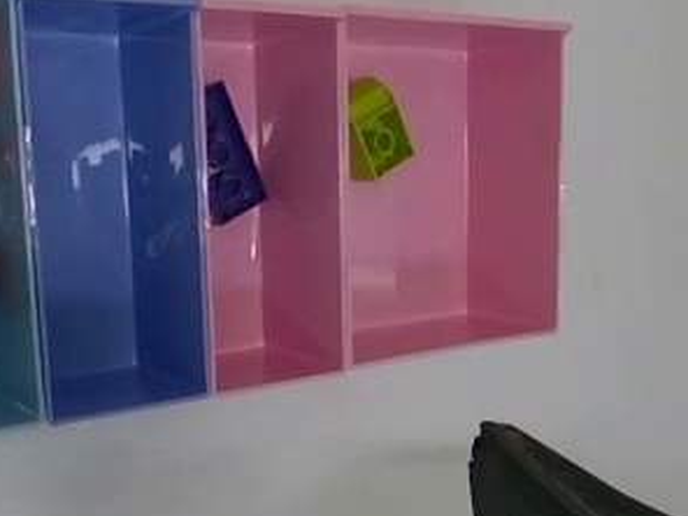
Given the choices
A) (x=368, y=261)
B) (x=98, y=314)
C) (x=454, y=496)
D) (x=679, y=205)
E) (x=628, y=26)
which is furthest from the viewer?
(x=679, y=205)

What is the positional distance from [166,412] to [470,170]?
0.779 feet

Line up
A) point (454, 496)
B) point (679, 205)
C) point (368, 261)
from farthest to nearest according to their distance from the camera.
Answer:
point (679, 205) > point (454, 496) > point (368, 261)

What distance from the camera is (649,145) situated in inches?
26.77

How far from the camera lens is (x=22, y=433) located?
410 millimetres

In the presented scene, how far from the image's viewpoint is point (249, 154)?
1.502ft

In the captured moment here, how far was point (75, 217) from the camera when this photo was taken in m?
0.42

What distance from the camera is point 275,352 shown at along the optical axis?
47.7 centimetres

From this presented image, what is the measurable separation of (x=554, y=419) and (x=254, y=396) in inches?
9.84

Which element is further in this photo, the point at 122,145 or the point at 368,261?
the point at 368,261

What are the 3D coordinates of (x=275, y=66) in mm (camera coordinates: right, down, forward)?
(-35, -94, 458)

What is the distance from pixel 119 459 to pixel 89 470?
0.02 m

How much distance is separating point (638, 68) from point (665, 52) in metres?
0.03

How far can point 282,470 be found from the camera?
0.50 metres

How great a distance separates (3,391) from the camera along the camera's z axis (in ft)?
1.23

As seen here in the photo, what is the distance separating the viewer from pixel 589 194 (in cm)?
64.4

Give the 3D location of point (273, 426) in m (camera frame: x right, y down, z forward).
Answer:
(-0.040, 0.093, 0.498)

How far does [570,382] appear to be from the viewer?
65.0 centimetres

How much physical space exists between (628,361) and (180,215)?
0.42 m

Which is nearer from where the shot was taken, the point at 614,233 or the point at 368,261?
the point at 368,261

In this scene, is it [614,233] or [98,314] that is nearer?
[98,314]

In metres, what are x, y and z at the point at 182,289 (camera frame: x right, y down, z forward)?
(-0.071, 0.014, 0.397)

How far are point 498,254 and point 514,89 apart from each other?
0.309ft
